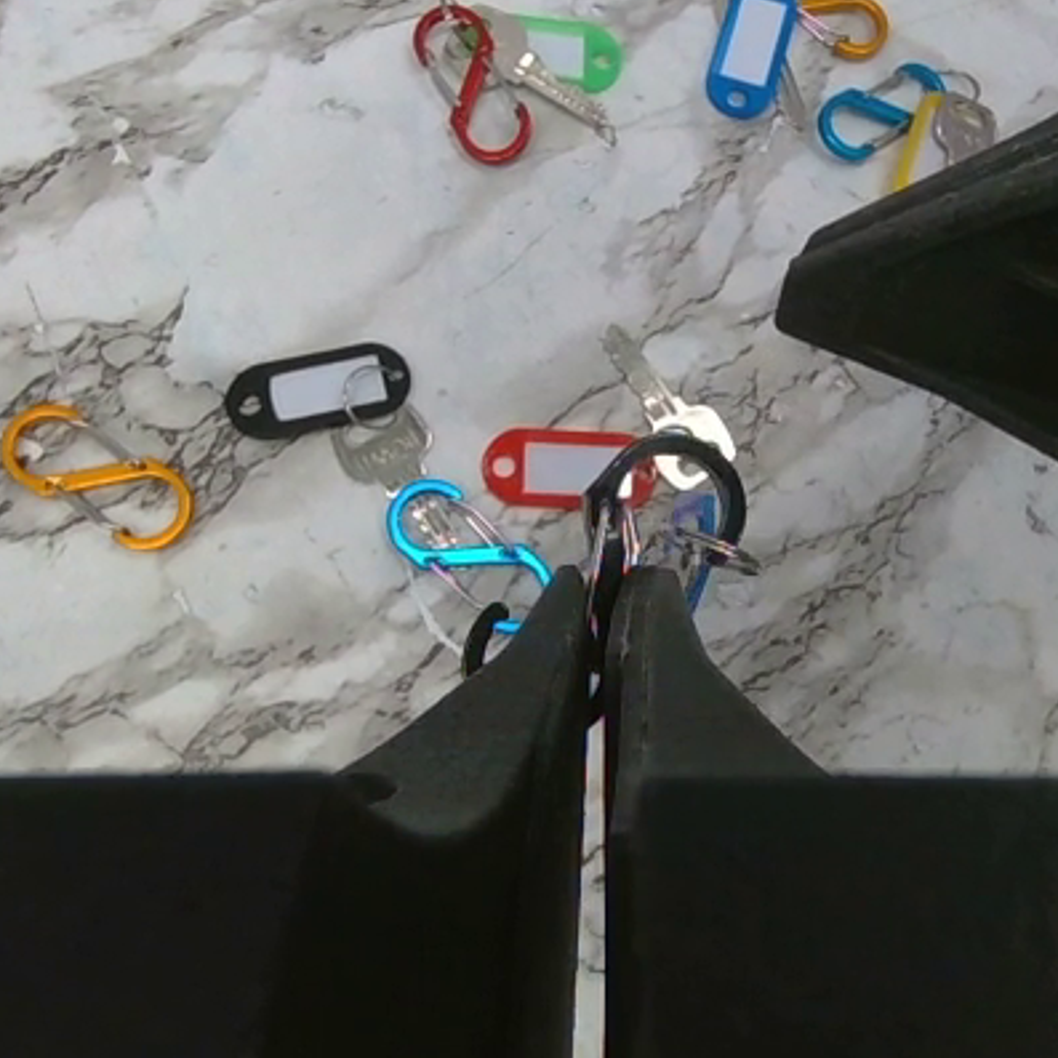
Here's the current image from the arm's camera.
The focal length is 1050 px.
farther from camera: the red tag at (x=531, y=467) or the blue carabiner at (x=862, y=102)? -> The blue carabiner.
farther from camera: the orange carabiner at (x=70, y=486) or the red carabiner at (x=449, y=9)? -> The red carabiner.
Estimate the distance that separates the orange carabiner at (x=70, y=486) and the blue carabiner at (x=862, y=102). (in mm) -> Roughly 257 mm.
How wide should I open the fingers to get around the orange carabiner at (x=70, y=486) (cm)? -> Roughly 2.0 cm.
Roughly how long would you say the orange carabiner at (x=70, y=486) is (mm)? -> Roughly 53 mm.
